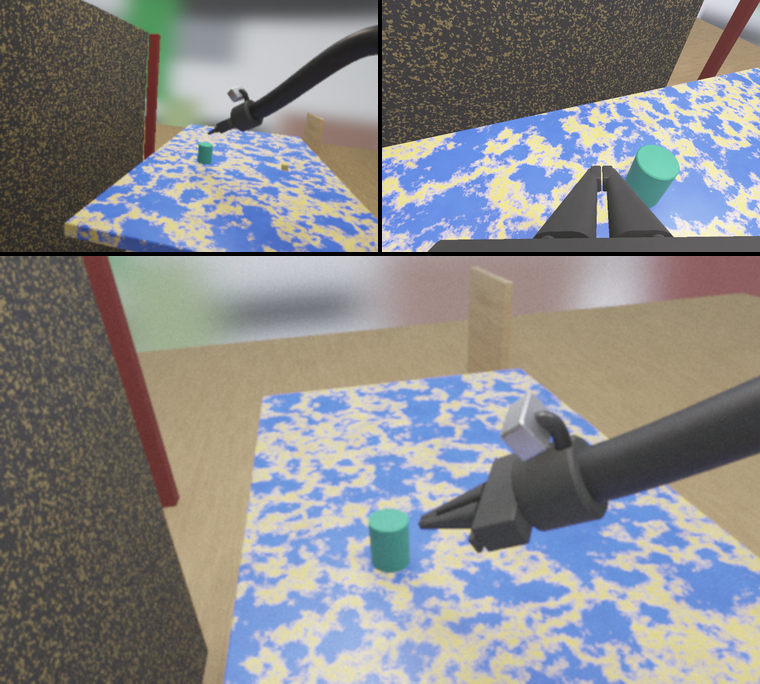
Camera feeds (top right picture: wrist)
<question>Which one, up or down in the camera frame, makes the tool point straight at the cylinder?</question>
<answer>down</answer>
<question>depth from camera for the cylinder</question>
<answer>9.3 inches</answer>
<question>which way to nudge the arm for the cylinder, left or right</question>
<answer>right</answer>
